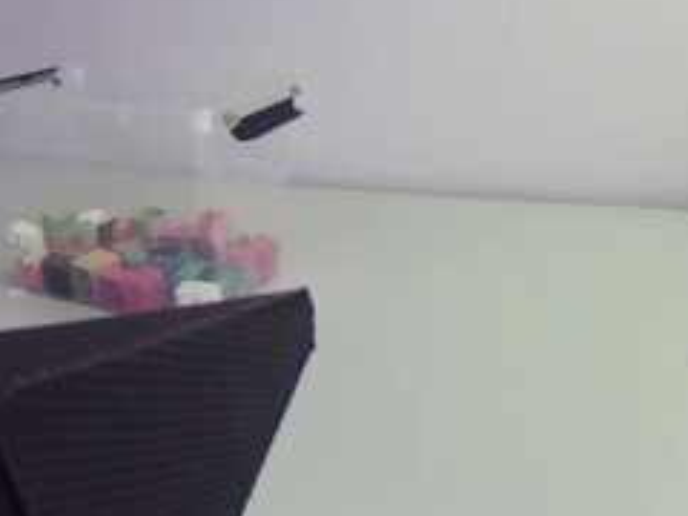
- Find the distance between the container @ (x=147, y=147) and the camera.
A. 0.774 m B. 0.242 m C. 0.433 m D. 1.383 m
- C
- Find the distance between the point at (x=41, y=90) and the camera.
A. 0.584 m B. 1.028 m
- A
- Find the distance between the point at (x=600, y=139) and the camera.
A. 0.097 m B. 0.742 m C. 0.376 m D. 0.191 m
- B
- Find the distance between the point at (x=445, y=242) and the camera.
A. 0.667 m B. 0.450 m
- A
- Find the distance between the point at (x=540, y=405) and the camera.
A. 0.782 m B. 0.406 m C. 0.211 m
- B
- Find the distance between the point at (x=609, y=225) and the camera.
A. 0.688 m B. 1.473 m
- A
